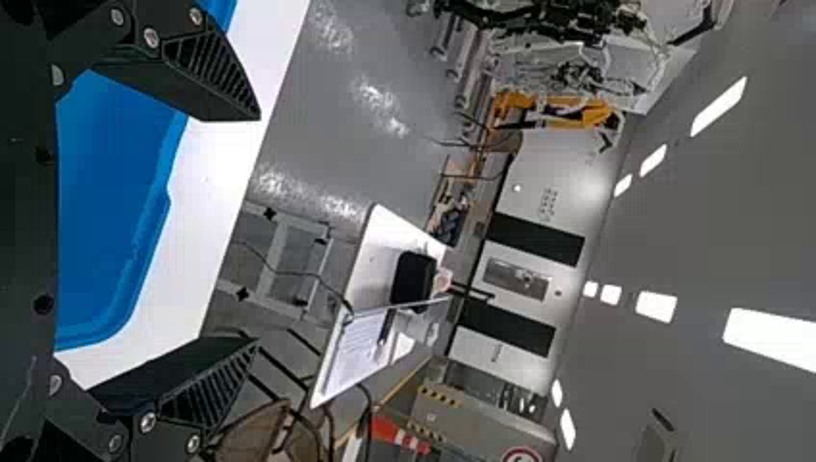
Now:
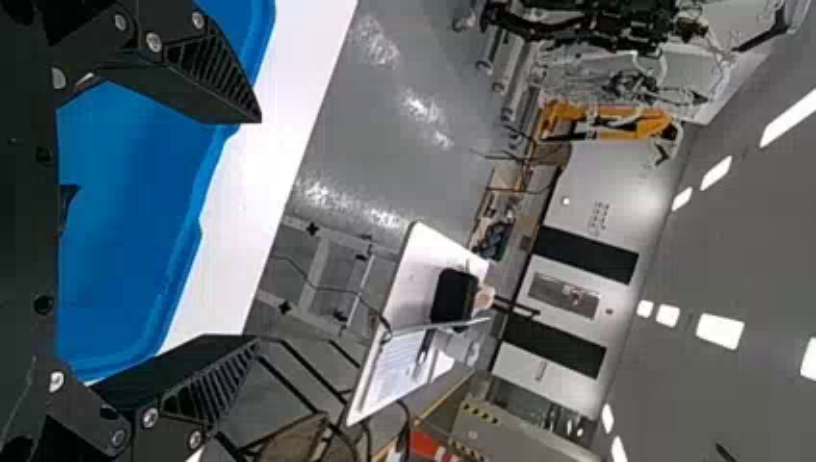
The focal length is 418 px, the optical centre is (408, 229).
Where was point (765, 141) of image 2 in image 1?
[694, 131]
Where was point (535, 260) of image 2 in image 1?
[489, 246]
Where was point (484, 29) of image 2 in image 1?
[437, 15]
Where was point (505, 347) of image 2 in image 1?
[460, 331]
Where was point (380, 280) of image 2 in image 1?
[339, 263]
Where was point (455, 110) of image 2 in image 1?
[410, 96]
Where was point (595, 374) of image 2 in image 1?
[546, 353]
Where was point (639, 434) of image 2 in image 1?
[587, 404]
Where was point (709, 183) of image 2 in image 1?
[647, 170]
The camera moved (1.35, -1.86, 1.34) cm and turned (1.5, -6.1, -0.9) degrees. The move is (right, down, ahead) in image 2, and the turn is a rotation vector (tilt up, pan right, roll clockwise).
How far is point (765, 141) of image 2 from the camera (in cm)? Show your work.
In image 1: (694, 131)
Lens distortion: small
Corrected for the turn = (694, 131) rotated by (-1.5, 6.1, 0.9) degrees = (764, 140)
Parallax in x = 764 - 765 = -1 px, too small to triangulate
Depth ≈ 481.5 cm
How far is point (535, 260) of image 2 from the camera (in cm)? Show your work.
In image 1: (489, 246)
Lens distortion: small
Corrected for the turn = (489, 246) rotated by (-1.5, 6.1, 0.9) degrees = (536, 259)
Parallax in x = 536 - 535 = 1 px, too small to triangulate
Depth ≈ 893.4 cm
